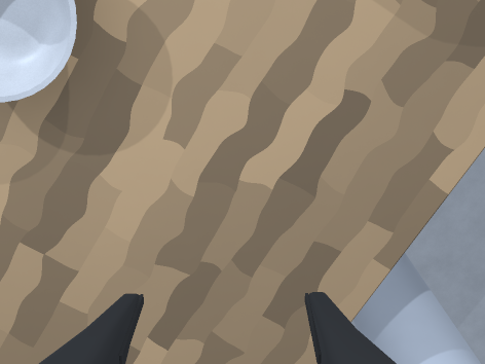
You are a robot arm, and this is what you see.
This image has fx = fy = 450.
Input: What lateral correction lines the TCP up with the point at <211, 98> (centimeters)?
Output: left: 1.2 centimeters
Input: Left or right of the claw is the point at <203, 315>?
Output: left
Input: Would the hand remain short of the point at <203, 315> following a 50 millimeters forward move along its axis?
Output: yes
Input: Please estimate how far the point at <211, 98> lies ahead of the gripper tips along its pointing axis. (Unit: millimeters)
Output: 115 millimeters
